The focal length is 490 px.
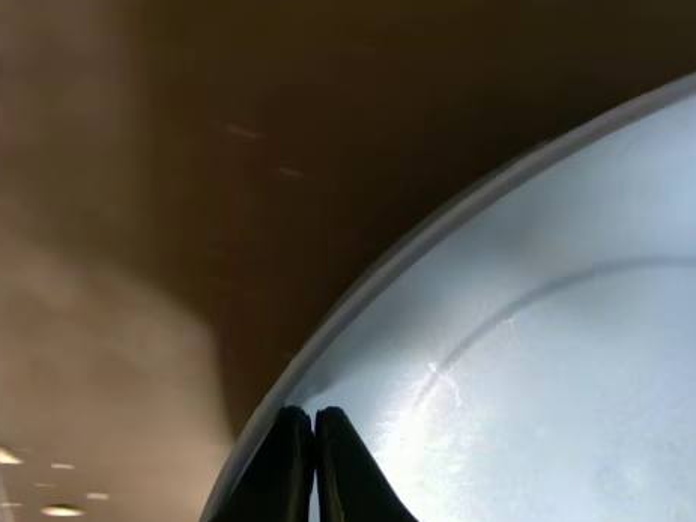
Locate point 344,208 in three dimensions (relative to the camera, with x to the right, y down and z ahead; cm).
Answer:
(-0.1, -1.1, 10.5)

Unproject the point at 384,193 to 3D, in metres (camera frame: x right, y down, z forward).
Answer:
(0.007, -0.014, 0.105)

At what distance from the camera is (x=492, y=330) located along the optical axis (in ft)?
0.358

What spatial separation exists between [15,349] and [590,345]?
13.3cm

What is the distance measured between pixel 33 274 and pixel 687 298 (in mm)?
146

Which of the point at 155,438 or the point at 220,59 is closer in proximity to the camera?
the point at 220,59

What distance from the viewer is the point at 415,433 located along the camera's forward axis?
11.4 centimetres

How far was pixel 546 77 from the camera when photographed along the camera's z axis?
10.1cm

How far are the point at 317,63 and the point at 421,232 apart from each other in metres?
0.040

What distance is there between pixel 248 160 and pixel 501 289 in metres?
0.060

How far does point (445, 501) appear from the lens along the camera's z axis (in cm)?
12.1

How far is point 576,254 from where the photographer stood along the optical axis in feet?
0.350

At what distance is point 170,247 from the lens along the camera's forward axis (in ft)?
0.343

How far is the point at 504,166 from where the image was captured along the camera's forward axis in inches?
4.09

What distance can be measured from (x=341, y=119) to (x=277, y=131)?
0.013 meters

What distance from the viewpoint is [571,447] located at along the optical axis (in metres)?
0.122

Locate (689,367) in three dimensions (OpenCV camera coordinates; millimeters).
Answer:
(79, 25, 120)

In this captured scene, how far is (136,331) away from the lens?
11.0 cm

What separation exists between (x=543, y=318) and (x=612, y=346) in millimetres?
19
